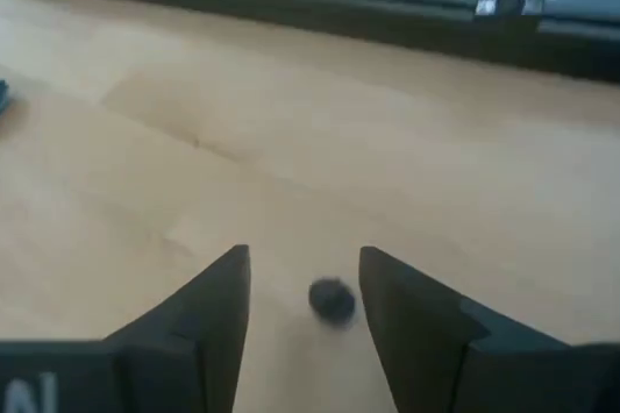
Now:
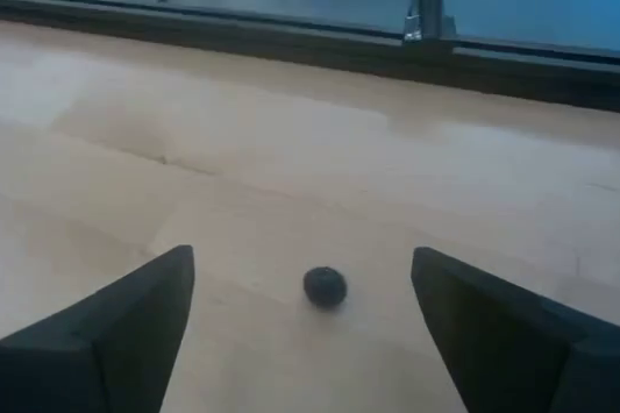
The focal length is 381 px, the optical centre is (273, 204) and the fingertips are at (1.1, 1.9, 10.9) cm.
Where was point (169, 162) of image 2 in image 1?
[201, 145]
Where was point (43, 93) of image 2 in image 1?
[101, 66]
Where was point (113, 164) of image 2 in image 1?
[151, 144]
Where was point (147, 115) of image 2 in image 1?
[189, 93]
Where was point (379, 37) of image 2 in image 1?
[448, 10]
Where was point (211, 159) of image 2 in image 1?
[242, 145]
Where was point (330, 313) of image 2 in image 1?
[337, 328]
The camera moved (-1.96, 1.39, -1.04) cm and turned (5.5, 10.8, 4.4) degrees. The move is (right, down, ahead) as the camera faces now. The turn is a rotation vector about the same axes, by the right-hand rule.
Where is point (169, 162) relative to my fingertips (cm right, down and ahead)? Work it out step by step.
In image 1: (201, 145)
Lens distortion: small
With the camera's turn undone = (201, 145) rotated by (-5.5, -10.8, -4.4) degrees = (121, 189)
Shift in x = 121 - 169 = -48 px
Pixels from centre = 121 - 273 = -152 px
Depth = (focal length * move right - pixels from centre * move ahead) / shift = (381 * (-1.96) - (-152) * (-1.04)) / (-48) = (-746.76 - 158.08) / (-48) = -904.84 / (-48) = 18.9 cm
Right of the camera = (x - centre x) * depth / focal length = (169 - 273) * 18.9 / 381 = -5.2 cm
Down from the camera = (y - centre y) * depth / focal length = (162 - 204) * 18.9 / 381 = -2.1 cm
From the fingertips = (right, down, depth) - fingertips = (-5.2, -2.1, 18.9) - (1.1, 1.9, 10.9) = (-6.3, -4.0, 8.0) cm
Between the fingers? no
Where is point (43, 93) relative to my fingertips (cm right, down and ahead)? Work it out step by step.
In image 1: (101, 66)
Lens distortion: small
With the camera's turn undone = (101, 66) rotated by (-5.5, -10.8, -4.4) degrees = (2, 110)
Shift in x = 2 - 43 = -41 px
Pixels from centre = 2 - 273 = -271 px
Depth = (focal length * move right - pixels from centre * move ahead) / shift = (381 * (-1.96) - (-271) * (-1.04)) / (-41) = (-746.76 - 281.84) / (-41) = -1028.6 / (-41) = 25.1 cm
Right of the camera: about -15.3 cm
Down from the camera: about -7.4 cm
From the fingertips = (right, down, depth) - fingertips = (-15.3, -7.4, 25.1) - (1.1, 1.9, 10.9) = (-16.4, -9.3, 14.2) cm
Between the fingers? no
